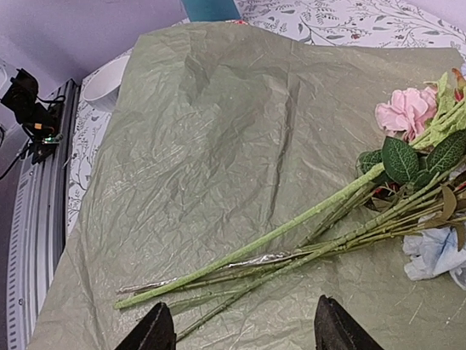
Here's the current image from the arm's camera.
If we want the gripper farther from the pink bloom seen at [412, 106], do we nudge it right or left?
Left.
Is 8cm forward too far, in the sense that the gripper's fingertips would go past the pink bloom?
No.
